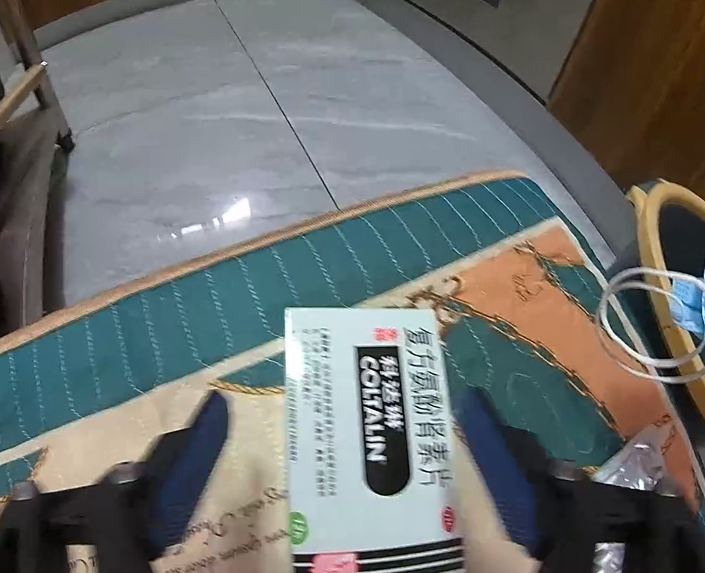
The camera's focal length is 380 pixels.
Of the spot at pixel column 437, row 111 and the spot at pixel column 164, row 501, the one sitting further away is the spot at pixel column 437, row 111.
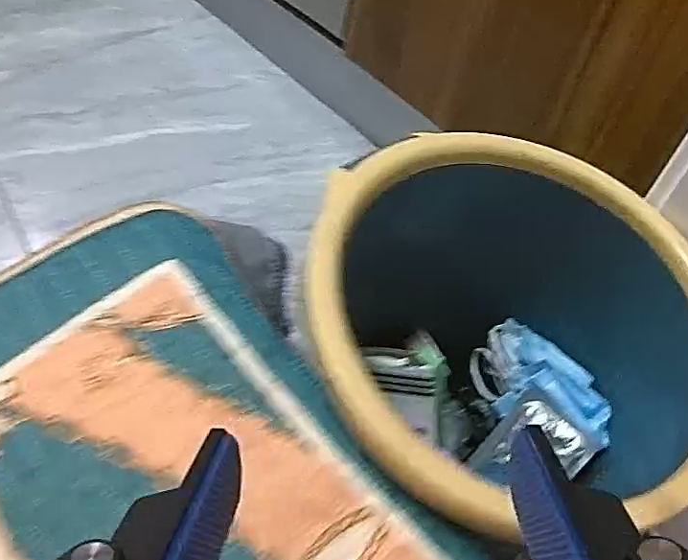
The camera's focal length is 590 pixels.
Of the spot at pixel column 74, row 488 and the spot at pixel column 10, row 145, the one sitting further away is the spot at pixel column 10, row 145.
